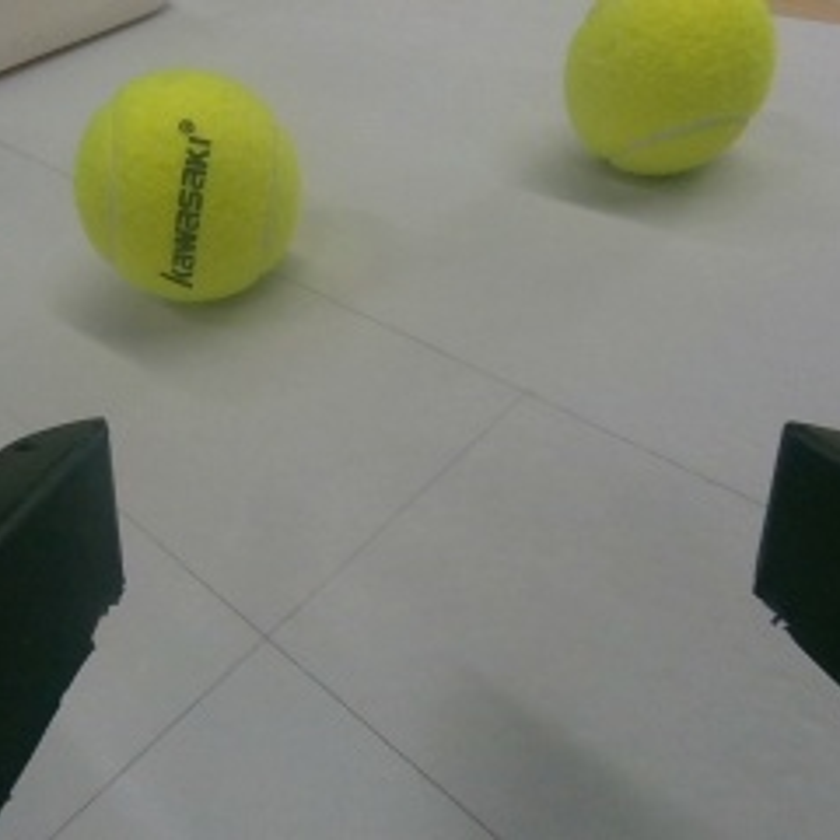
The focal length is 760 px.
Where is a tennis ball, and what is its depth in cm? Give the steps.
Location: (183, 166)
Endpoints: (187, 71), (187, 299)
Size in pixels = 299 - 71 = 228 px
Real size ≈ 6.2 cm
Distance = focal length · real size / size in pixels = 760 · 6.2 / 228 = 20.7 cm
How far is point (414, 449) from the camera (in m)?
0.190
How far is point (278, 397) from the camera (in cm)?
20.9
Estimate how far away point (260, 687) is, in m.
0.149
